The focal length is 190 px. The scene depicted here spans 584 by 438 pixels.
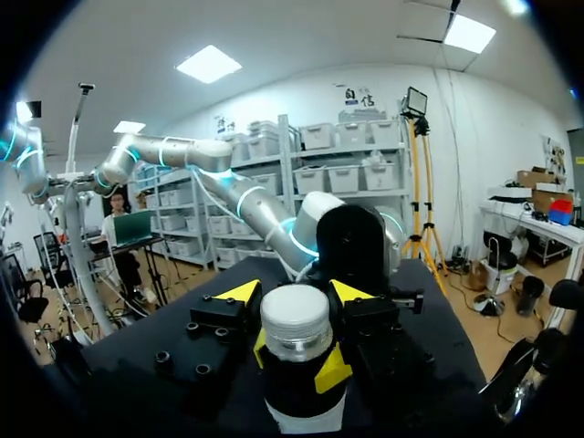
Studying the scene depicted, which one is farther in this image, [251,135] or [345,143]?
[251,135]

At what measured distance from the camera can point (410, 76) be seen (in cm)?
160.1

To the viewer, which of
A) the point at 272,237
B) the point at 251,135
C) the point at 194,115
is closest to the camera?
the point at 272,237

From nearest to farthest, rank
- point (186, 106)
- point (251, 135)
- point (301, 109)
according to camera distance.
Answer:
point (251, 135) < point (301, 109) < point (186, 106)

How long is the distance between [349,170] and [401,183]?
27.05 inches

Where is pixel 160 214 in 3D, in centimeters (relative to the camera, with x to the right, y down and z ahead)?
(-248.8, -3.3, 286.6)

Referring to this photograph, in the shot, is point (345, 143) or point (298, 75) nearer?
point (345, 143)

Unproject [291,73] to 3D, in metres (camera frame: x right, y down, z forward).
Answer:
(-0.069, -1.903, 2.042)

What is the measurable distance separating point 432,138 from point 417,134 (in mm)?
444

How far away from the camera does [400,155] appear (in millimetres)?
1721

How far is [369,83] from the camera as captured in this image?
182.3cm

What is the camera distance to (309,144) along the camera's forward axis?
1695 millimetres

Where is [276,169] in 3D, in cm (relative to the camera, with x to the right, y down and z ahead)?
(-23.2, -55.4, 219.6)

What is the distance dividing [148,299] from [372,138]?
2.77 meters

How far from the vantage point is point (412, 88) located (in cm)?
108.7

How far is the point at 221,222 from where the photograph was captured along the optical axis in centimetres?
216.9

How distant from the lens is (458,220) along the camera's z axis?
5.563 ft

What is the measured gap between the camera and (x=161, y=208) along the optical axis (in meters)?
2.67

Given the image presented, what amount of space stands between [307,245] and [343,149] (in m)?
1.52

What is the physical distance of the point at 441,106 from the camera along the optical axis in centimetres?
153.8

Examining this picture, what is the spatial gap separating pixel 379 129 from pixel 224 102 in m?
2.37

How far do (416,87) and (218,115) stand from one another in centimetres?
290.0

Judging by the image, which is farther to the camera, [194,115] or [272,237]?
[194,115]
